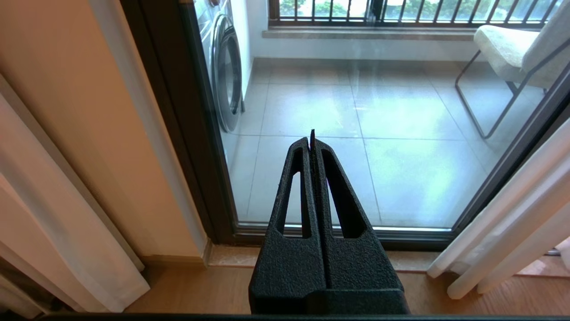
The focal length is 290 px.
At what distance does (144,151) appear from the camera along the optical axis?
665 mm

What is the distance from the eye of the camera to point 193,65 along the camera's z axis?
0.602 meters

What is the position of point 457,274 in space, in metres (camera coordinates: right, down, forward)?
(0.600, 0.383, 1.009)

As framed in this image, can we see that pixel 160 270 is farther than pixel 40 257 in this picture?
Yes

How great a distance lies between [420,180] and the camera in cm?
92.7

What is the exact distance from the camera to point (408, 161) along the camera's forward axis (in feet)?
2.844

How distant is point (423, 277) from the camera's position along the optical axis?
3.435ft

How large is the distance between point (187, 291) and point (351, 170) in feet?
2.295

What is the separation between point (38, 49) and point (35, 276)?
21.67 inches

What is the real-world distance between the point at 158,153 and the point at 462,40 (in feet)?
2.355

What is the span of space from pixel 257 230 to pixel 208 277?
0.783 feet

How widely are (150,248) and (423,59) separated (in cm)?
98.7

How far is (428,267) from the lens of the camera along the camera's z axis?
1.063 metres

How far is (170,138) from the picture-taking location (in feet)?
2.460

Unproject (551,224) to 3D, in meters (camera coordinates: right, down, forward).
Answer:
(0.634, 0.143, 0.689)

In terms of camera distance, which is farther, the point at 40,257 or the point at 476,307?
the point at 476,307

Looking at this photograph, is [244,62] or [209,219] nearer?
[244,62]

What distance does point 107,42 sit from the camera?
48.2 centimetres

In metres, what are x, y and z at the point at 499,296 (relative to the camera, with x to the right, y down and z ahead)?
(0.757, 0.465, 1.021)

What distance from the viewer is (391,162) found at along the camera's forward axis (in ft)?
2.867

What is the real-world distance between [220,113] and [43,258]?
1.715ft
